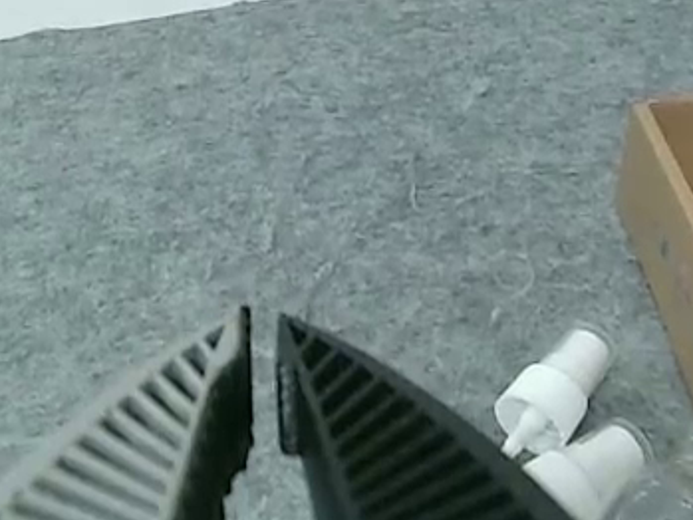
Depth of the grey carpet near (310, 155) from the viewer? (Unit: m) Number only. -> 0.464
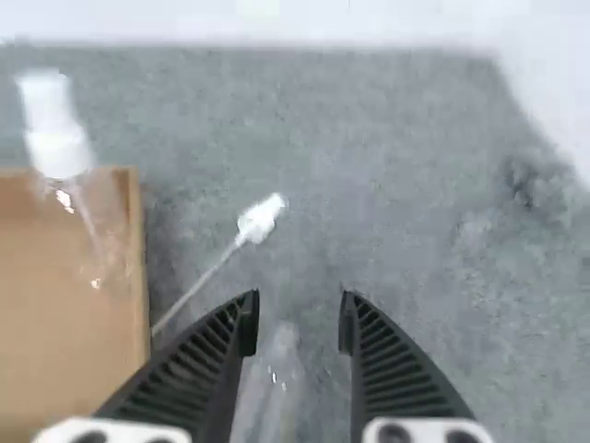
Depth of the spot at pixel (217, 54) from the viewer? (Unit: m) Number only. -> 0.436
